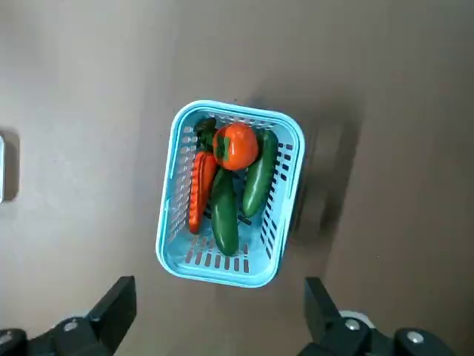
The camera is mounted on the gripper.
the tomato at <235, 146> in-plane TCP correction (m; use signs: + is right and down) = [+0.004, -0.071]
the shopping basket at <171, 244> left-right relation to gripper = left
the tomato at <235, 146> forward offset from fingertips along the gripper's axis (m) = 0.342
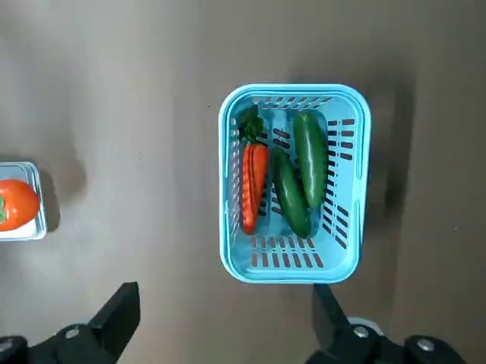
the basket at <288, 265> left-right relation to gripper = right
the basket at <288, 265> forward offset from fingertips along the gripper's axis (m) = 0.284
